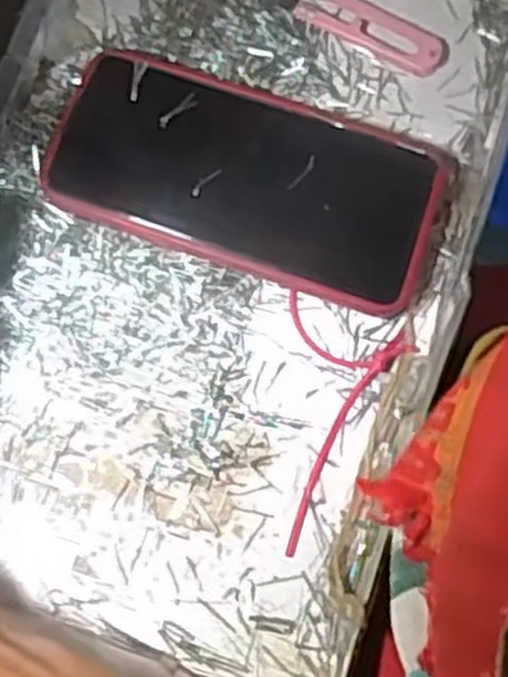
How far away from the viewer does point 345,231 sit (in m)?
0.372

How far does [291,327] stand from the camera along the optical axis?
37.7 centimetres

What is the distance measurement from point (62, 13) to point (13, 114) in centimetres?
5.9

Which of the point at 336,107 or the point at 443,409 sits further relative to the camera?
the point at 336,107

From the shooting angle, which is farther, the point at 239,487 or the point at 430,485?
the point at 239,487

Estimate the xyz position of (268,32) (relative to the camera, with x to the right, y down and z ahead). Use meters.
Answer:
(0.007, -0.141, 0.409)

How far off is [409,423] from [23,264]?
0.170 metres

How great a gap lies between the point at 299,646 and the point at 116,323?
5.66 inches

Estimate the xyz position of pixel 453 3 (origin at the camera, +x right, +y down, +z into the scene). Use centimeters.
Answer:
(9.3, -15.7, 42.0)

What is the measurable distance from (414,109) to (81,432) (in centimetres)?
20.5

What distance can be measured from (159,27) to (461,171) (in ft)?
0.501

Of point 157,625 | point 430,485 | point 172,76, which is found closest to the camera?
point 430,485

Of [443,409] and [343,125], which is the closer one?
[443,409]

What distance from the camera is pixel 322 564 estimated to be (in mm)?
352

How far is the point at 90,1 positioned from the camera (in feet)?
1.359

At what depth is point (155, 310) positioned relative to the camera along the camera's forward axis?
372 mm

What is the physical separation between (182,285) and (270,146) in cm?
6.9

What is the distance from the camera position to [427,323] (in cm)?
37.8

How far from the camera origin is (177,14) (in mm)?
412

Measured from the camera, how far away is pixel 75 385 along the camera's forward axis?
1.198 ft

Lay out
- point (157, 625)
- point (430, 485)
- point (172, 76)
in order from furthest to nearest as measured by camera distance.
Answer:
point (172, 76) → point (157, 625) → point (430, 485)

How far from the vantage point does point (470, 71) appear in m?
0.411

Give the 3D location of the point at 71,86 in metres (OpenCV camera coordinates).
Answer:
(-0.084, -0.115, 0.402)
